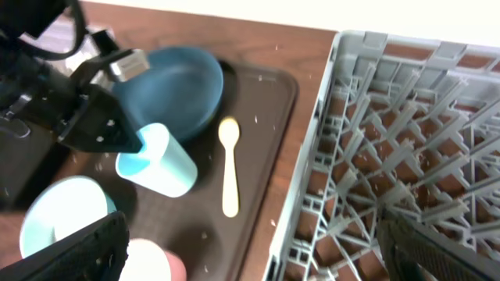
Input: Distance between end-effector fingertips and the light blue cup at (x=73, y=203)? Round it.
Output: 38 centimetres
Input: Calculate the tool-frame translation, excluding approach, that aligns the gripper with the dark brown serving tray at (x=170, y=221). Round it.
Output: left 11 centimetres and down 19 centimetres
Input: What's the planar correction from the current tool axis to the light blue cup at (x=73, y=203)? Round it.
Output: left 26 centimetres and down 17 centimetres
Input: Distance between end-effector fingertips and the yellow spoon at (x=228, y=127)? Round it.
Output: 33 centimetres
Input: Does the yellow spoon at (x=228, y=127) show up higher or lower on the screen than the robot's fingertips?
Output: higher
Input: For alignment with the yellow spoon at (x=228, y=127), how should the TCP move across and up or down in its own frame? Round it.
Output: left 3 centimetres and down 9 centimetres
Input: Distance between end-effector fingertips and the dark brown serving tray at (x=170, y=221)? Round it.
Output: 30 centimetres
